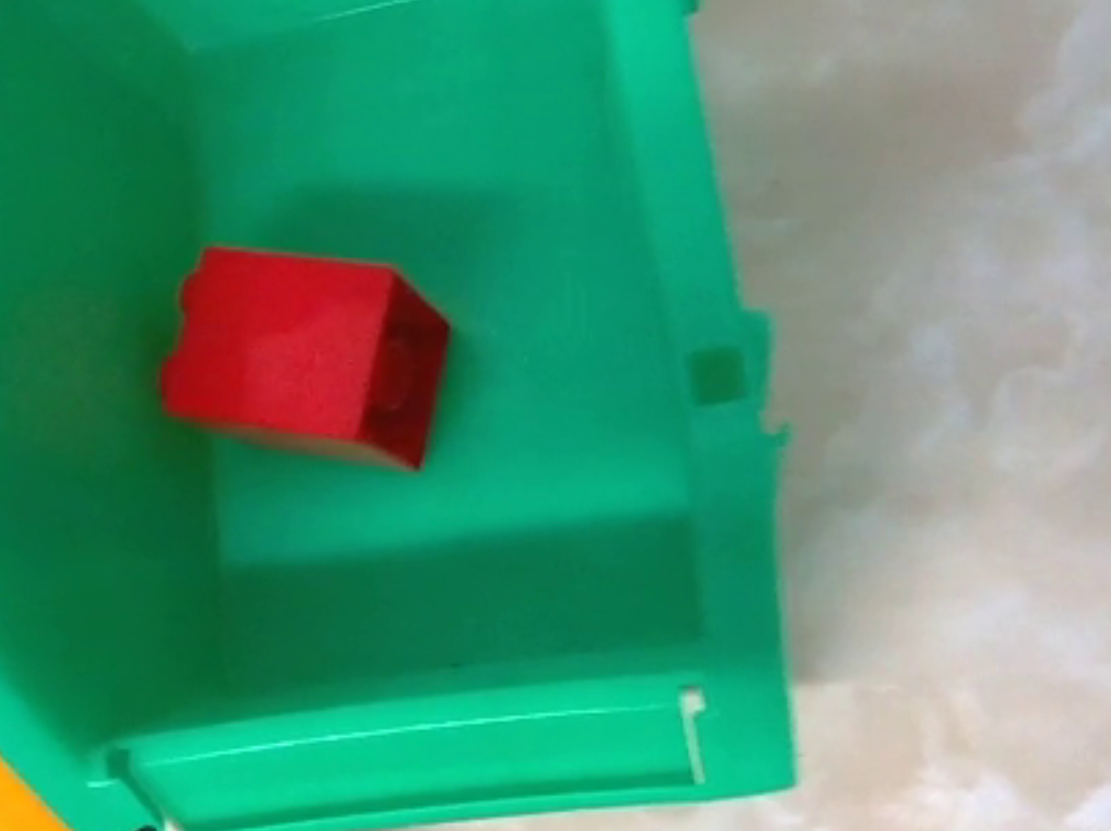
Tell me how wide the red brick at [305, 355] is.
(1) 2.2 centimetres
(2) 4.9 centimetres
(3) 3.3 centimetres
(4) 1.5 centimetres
(3) 3.3 centimetres

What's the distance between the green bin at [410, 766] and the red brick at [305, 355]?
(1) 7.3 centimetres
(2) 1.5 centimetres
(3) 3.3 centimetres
(1) 7.3 centimetres

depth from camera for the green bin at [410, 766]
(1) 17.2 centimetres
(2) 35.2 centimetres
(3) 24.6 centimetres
(1) 17.2 centimetres

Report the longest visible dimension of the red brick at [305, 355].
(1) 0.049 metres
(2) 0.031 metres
(1) 0.049 metres

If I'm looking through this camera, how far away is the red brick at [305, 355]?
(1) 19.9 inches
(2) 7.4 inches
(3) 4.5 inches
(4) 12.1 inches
(2) 7.4 inches

